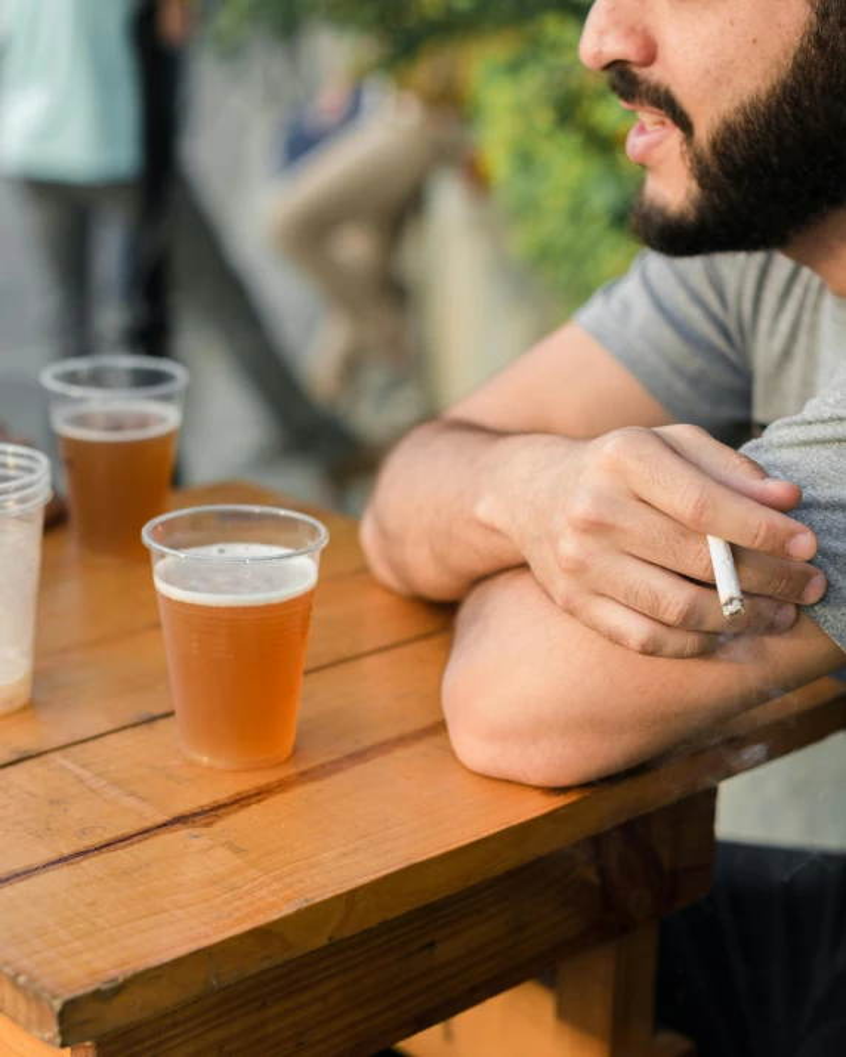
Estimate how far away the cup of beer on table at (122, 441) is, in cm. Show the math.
Endpoints: (113, 354), (113, 550)
Physical size ≈ 11.1 cm
Size in the image = 550 − 354 = 196 px
Focal length ≈ 2390 px
Distance = focal length × physical size / size in the image = 2390 × 11.1 / 196 = 135.4 cm
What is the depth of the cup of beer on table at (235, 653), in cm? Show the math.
Endpoints: (235, 505), (235, 769)
Physical size ≈ 11.9 cm
Size in the image = 769 − 505 = 264 px
Distance = focal length × physical size / size in the image = 2390 × 11.9 / 264 = 107.7 cm
